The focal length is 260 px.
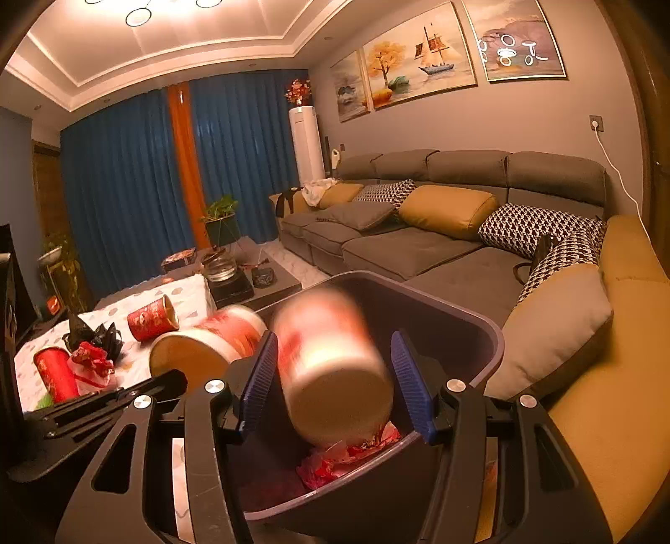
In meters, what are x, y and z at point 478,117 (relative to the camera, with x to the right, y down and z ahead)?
(1.012, -1.091, 1.347)

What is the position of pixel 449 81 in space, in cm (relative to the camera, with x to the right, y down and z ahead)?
(87.1, -144.0, 138.7)

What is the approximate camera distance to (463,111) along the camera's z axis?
4.686 feet

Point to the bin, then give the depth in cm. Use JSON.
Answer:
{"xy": [482, 335], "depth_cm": 16.7}

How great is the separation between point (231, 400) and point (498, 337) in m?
0.168

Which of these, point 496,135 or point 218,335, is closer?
point 218,335

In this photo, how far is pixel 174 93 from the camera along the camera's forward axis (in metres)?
2.213

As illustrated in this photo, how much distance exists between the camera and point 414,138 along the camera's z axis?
194.6 cm

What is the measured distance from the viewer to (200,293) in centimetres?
51.0

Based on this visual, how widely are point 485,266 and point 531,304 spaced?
64.2 cm

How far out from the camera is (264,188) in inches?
125.39

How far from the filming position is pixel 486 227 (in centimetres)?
114.5

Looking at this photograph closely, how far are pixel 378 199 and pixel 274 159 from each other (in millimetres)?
1927

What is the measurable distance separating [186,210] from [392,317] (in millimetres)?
3226

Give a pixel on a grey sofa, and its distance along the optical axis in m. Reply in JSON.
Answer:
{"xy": [419, 239], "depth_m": 1.421}

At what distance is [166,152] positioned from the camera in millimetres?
2435

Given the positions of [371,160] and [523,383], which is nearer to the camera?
[523,383]

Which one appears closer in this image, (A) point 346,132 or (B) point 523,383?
(B) point 523,383

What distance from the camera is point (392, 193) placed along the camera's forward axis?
1778 mm
